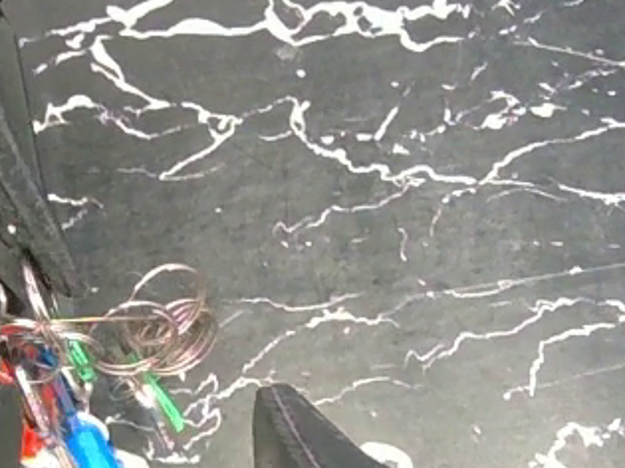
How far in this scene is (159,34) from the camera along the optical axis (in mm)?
364

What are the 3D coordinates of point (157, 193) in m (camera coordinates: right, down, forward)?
(-0.063, -0.016, 0.340)

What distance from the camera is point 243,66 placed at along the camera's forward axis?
0.365m

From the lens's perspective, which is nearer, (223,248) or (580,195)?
(223,248)

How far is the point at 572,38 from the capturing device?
1.287ft

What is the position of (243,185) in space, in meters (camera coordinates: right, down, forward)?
(-0.029, -0.019, 0.347)

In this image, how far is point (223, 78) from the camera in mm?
361

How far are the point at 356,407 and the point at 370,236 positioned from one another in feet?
0.223

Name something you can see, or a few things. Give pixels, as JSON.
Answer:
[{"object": "thin round metal keyring", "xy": [159, 320]}]

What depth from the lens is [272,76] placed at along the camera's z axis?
1.198 ft

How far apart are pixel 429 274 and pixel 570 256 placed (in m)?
0.057

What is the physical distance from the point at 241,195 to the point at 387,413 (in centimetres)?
10.2

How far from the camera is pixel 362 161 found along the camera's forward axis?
0.358 meters

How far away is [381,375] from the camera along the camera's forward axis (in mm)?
330

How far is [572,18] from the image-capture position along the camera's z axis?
0.395m

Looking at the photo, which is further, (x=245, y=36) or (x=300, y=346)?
(x=245, y=36)
